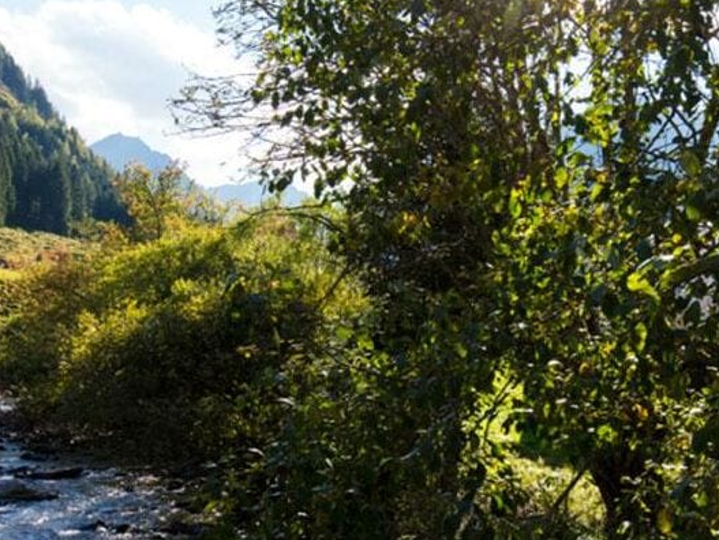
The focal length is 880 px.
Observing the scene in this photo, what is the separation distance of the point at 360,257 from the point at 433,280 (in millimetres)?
662

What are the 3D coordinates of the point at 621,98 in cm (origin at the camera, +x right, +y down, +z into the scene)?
(118, -77, 404)

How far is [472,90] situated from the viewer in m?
4.83

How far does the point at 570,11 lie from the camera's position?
4492 mm

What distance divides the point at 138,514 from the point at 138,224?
3014 cm

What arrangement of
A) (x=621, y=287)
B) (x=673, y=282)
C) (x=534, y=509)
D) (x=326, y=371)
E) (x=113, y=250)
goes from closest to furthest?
(x=673, y=282), (x=621, y=287), (x=326, y=371), (x=534, y=509), (x=113, y=250)

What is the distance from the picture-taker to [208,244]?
22.1m

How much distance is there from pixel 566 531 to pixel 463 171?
88.5 inches

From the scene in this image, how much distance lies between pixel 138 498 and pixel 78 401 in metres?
2.78

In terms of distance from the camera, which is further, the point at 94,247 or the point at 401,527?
the point at 94,247

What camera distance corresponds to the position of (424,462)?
351cm

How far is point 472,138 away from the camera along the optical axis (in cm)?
505

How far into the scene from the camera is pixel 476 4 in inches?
179

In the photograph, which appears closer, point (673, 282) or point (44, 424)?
point (673, 282)

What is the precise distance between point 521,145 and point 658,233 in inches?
102

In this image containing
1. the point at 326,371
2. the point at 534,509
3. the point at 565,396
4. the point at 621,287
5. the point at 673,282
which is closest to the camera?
the point at 673,282

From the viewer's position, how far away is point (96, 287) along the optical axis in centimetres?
3068

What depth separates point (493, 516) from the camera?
433 cm

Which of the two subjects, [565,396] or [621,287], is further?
[565,396]

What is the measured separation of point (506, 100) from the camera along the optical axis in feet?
18.4

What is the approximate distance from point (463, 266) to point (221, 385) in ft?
36.5

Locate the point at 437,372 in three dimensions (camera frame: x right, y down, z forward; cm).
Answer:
(34, 45, 380)

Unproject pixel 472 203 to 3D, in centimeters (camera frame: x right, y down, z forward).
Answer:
(64, -37, 500)
